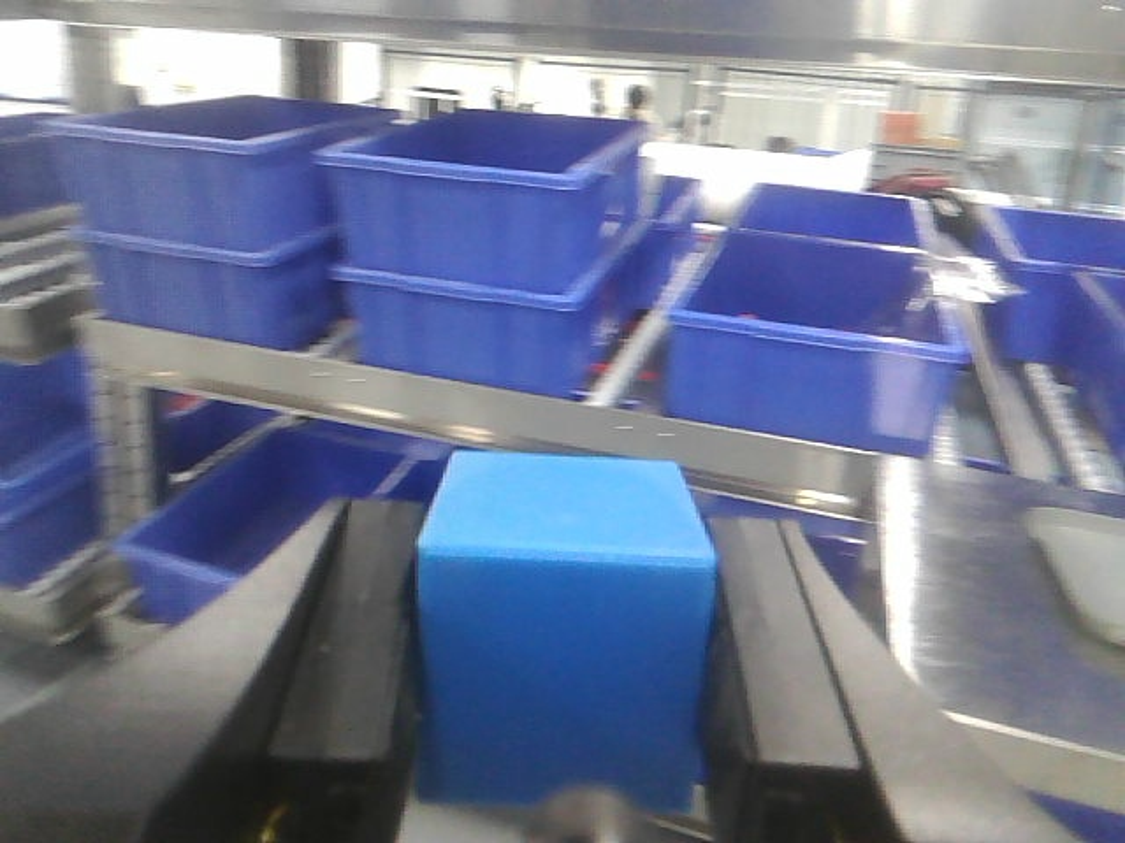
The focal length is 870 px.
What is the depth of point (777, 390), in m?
1.059
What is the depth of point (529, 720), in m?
0.104
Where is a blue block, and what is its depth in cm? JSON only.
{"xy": [568, 566], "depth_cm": 9.5}
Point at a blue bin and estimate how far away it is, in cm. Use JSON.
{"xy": [475, 197], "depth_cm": 114.4}
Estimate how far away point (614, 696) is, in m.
0.102
